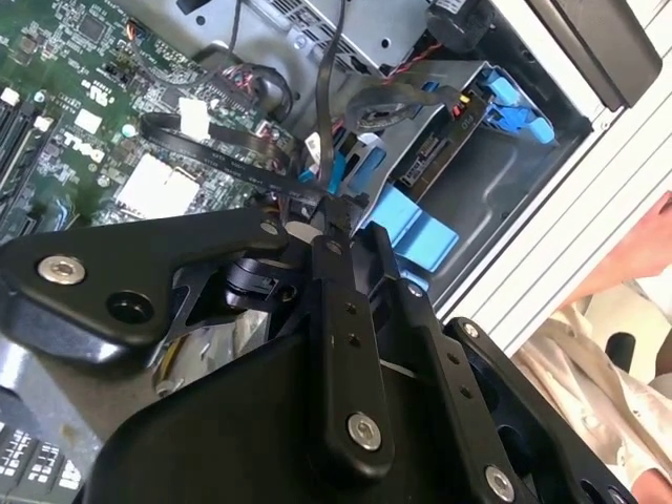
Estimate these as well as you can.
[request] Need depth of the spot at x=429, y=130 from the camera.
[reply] 8.3 inches
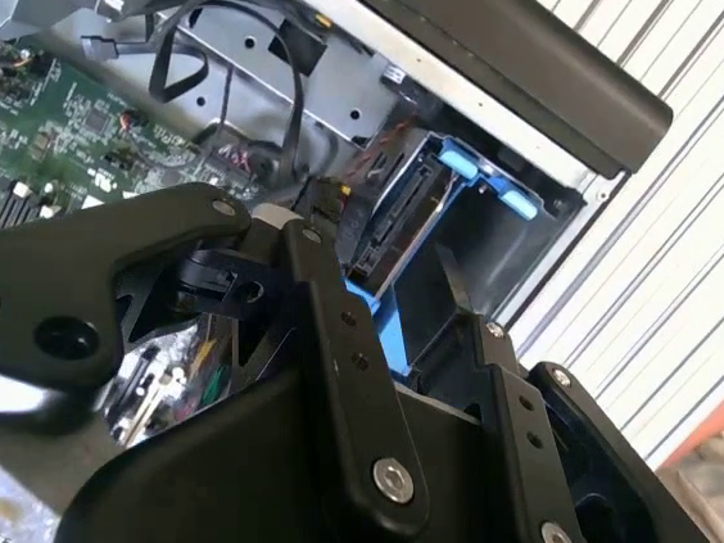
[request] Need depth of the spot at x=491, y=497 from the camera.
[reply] 3.1 inches
